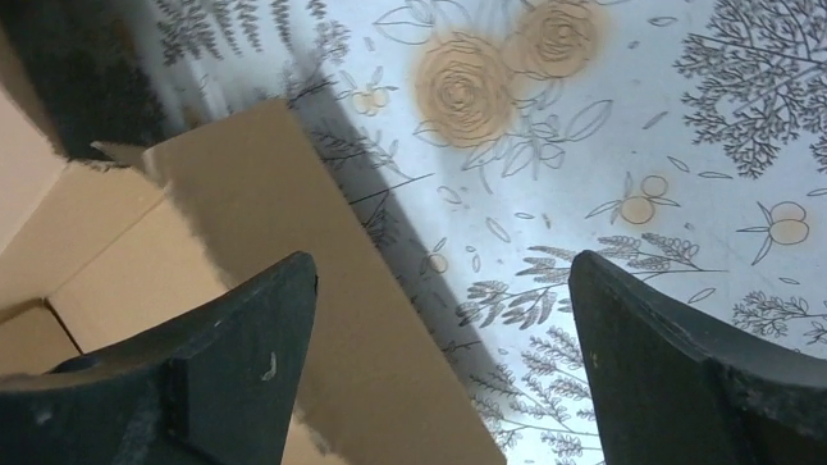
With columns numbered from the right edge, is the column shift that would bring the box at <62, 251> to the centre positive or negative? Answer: Negative.
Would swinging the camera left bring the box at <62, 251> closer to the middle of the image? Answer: Yes.
